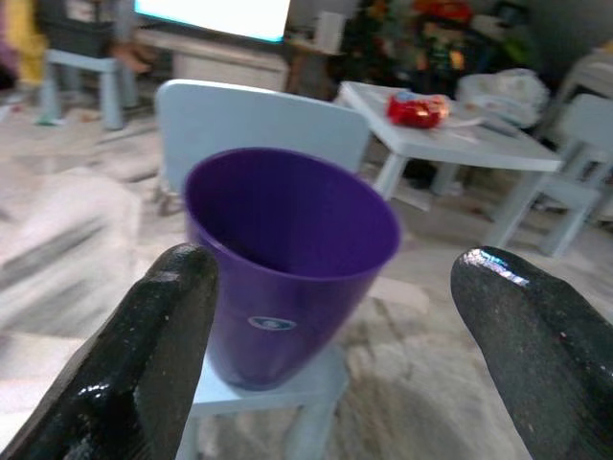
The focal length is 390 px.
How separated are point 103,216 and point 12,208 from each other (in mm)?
249

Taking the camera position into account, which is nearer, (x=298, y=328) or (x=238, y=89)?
(x=298, y=328)

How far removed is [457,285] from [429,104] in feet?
4.080

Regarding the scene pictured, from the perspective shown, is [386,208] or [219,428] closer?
[386,208]

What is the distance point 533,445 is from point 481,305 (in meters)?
0.029

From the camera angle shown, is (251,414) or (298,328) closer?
(298,328)

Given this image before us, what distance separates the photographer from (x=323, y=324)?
466mm

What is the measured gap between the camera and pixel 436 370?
1079 millimetres

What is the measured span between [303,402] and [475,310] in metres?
0.634

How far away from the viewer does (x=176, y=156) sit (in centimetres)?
64.9

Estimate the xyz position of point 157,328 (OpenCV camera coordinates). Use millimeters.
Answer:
(-25, 16, 64)

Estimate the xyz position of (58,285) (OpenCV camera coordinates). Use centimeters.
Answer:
(-64.7, 14.2, 100.0)

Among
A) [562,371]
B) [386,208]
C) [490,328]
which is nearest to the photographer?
[562,371]

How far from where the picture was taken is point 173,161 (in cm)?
65.1

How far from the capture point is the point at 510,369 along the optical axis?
80 millimetres

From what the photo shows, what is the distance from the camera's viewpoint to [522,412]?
0.248 feet

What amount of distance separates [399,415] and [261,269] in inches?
29.39

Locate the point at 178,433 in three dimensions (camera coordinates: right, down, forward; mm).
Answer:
(-25, 39, 74)

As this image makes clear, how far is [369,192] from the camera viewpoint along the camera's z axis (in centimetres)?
58.3

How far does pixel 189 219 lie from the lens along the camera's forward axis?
1.399ft

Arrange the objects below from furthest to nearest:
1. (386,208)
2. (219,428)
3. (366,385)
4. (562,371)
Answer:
(366,385) > (219,428) > (386,208) > (562,371)

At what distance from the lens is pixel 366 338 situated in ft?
3.625
